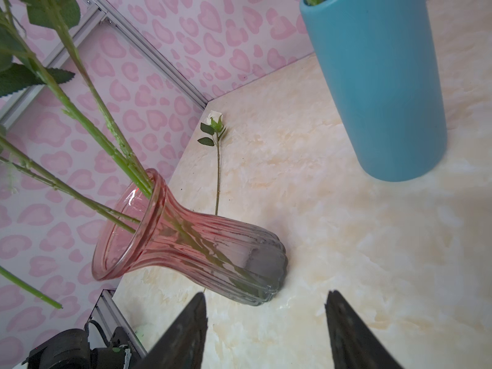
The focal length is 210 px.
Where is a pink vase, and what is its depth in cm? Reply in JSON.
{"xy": [227, 254], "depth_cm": 24.3}
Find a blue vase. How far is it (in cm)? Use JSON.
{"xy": [370, 37], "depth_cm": 13.9}
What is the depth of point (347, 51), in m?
0.15
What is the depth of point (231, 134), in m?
0.59
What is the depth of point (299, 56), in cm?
57.6
